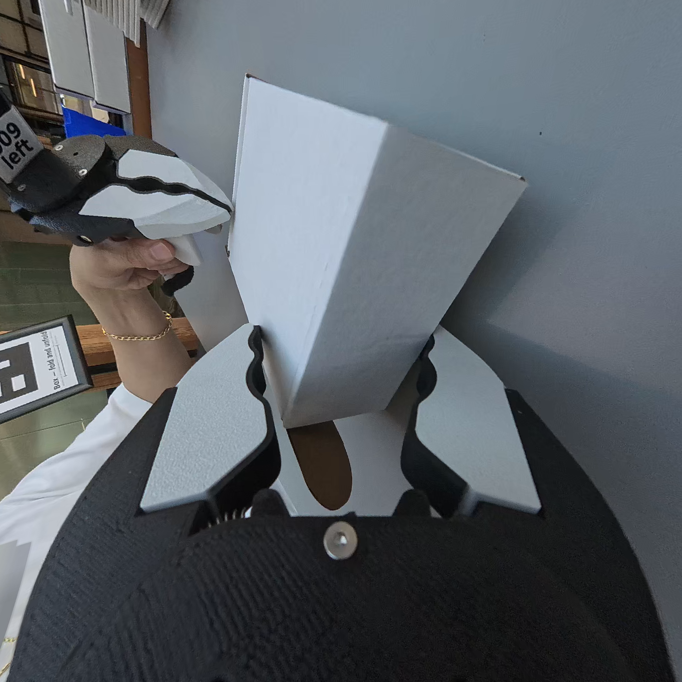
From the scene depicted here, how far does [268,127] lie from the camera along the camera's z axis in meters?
0.130

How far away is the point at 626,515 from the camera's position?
0.100 meters

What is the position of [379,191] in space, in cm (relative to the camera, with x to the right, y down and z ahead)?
(0.9, -3.7, 7.1)

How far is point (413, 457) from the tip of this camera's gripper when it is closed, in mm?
83

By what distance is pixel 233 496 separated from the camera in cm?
6.6

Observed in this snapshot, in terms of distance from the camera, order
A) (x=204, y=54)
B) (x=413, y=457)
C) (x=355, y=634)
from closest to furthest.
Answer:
(x=355, y=634) < (x=413, y=457) < (x=204, y=54)

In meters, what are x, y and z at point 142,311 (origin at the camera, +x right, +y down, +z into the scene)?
(-0.214, -0.032, 0.309)

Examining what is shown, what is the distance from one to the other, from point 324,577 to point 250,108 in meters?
0.201

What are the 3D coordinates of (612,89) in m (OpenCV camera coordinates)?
(0.085, -0.078, 0.089)

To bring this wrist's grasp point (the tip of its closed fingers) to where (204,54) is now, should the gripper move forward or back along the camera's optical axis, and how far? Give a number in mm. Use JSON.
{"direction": "forward", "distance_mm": 180}

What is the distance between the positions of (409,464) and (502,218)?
0.254ft

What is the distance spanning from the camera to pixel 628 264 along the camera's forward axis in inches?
3.59

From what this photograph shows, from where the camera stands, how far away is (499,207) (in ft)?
0.275

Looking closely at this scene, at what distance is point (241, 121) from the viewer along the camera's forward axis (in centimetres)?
16.9

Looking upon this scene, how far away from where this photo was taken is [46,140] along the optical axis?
135.83 inches

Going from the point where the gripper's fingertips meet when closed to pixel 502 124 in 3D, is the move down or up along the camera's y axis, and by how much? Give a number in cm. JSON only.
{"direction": "up", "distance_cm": 7.8}

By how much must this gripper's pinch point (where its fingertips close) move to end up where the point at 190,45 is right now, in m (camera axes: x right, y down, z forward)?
(-0.185, -0.355, 0.207)

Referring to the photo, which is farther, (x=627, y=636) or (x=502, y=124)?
(x=502, y=124)

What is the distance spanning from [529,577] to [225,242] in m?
0.387

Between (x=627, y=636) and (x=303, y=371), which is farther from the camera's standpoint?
(x=303, y=371)

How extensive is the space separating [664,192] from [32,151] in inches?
13.53

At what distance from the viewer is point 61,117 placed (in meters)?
4.158

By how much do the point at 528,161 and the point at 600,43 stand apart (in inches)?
1.30

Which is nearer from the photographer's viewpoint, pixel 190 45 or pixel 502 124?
pixel 502 124

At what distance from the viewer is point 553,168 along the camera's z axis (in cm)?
10.3

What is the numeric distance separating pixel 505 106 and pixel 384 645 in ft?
0.532

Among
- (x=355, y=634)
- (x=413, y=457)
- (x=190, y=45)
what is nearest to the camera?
(x=355, y=634)
